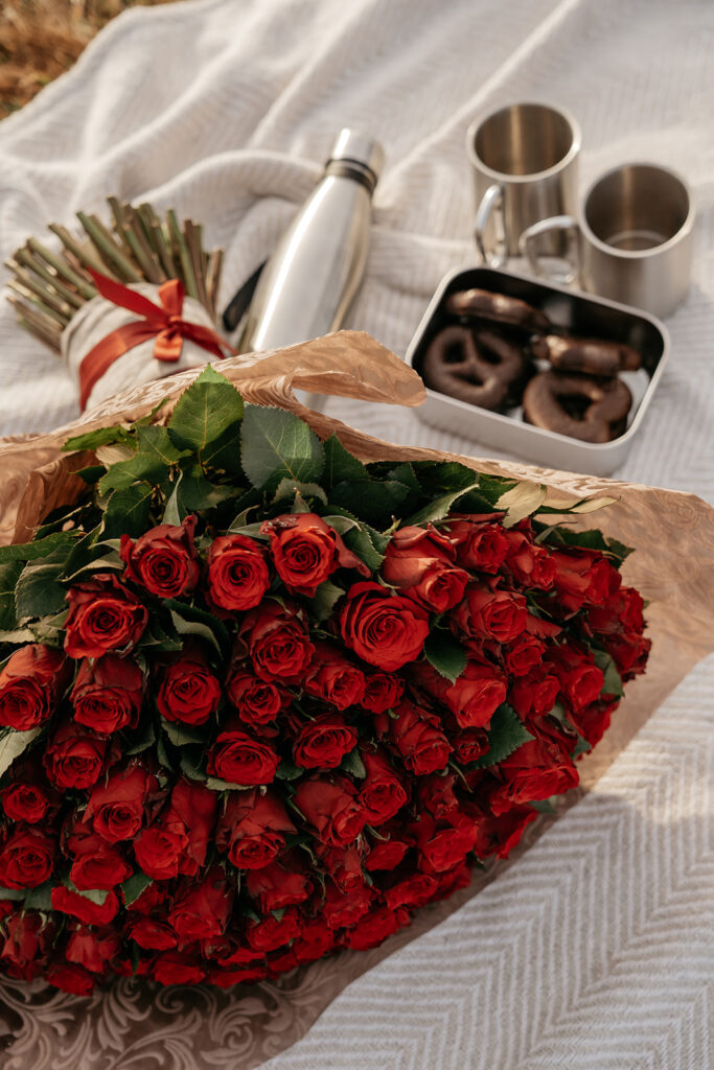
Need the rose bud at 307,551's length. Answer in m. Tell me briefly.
Best guess, 0.052 metres.
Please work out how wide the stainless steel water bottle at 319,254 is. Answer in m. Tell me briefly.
Probably around 0.060 metres.
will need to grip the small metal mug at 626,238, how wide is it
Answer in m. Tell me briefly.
Close to 0.096 metres.
